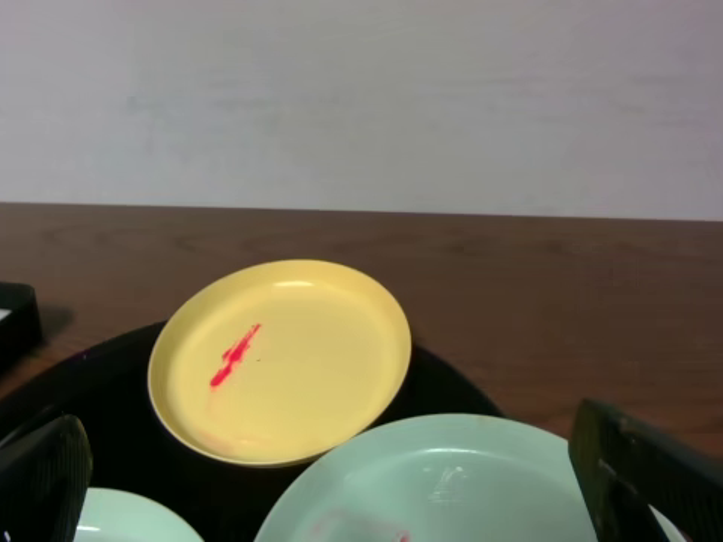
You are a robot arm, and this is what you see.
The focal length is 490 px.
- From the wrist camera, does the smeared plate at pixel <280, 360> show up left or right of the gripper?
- Left
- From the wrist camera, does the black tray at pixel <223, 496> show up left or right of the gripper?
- Left
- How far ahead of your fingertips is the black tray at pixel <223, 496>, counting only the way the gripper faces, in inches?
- 4.7 inches
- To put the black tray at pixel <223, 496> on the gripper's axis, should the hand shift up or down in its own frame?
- Down
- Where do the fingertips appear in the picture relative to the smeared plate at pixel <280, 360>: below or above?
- Below
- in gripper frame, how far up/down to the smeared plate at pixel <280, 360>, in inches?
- Down: 5.2 inches
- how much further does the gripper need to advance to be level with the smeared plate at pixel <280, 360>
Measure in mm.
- 216 millimetres
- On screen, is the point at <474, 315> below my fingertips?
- No
